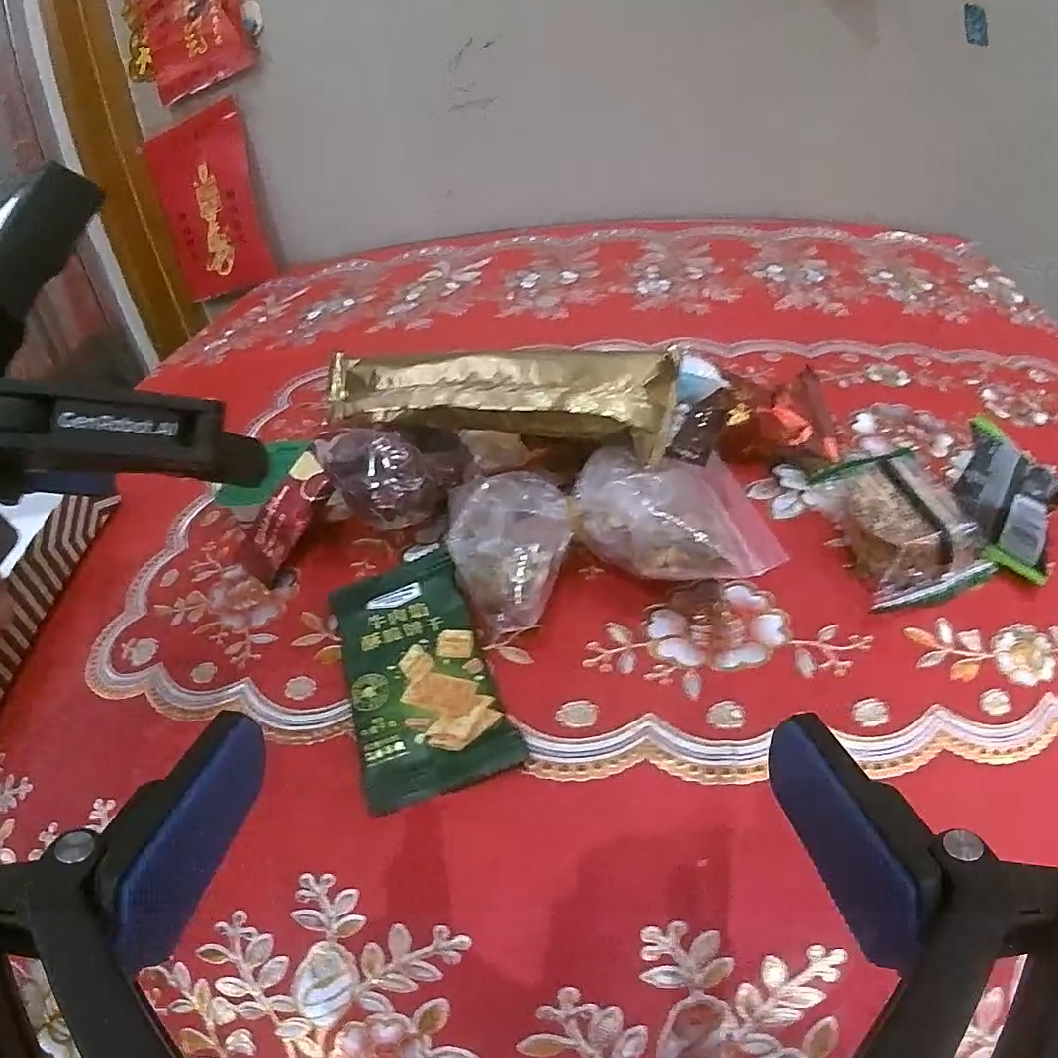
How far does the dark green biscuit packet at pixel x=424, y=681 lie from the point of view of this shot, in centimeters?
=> 20 cm
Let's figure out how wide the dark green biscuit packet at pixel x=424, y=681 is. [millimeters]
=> 48 mm
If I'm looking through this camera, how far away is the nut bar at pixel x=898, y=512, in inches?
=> 8 in
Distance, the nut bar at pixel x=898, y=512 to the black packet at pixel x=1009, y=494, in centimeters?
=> 6 cm
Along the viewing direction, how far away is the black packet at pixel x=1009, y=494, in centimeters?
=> 19 cm
